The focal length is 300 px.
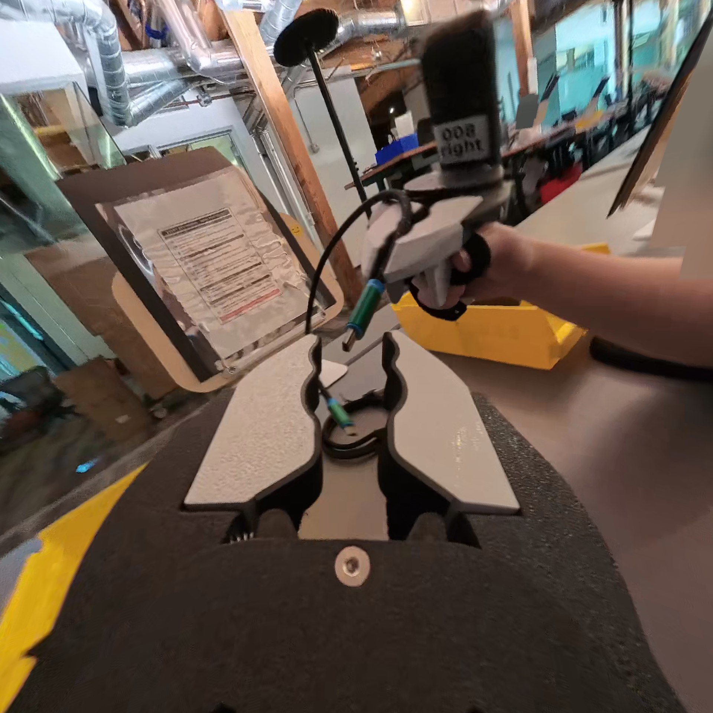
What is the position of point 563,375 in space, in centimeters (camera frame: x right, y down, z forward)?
(27.5, 2.5, 39.8)

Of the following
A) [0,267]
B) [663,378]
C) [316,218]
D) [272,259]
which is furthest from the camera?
[0,267]

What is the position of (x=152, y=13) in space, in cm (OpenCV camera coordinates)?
(-172.3, -289.3, 252.1)

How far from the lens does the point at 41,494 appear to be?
248.3cm

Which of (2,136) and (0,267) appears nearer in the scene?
(2,136)

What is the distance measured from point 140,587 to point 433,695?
47 mm

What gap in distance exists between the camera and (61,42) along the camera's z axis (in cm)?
188.5

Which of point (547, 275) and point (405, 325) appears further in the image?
point (405, 325)

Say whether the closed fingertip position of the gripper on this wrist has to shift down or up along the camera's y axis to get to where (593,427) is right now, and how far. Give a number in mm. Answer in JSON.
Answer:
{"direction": "down", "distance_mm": 84}

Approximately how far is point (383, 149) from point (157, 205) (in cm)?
234.8

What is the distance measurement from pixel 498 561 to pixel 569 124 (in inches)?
211.93

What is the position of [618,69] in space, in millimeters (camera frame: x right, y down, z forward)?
(3715, -4074, 4248)

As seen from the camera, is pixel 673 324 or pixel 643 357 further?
pixel 643 357

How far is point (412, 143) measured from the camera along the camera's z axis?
2270mm

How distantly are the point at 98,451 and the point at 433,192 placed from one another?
3755mm

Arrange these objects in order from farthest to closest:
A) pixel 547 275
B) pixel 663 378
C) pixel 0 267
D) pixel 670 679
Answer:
pixel 0 267 > pixel 663 378 > pixel 547 275 > pixel 670 679

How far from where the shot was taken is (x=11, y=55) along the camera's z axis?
178.4 centimetres

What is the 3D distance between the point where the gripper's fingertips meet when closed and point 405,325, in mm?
457

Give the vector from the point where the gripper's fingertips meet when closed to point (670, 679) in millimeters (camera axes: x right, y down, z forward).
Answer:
(177, 190, 24)

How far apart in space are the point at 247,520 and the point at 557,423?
375 mm

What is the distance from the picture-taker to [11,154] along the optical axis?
309.4 centimetres

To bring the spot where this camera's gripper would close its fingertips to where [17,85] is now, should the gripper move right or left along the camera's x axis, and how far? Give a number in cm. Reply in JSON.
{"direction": "left", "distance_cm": 208.5}

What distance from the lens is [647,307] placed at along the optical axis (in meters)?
0.269

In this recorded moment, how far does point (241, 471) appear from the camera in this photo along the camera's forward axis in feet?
0.225

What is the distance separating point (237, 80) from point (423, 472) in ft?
13.243

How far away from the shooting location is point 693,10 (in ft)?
12.579

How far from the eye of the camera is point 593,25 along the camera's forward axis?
4.252m
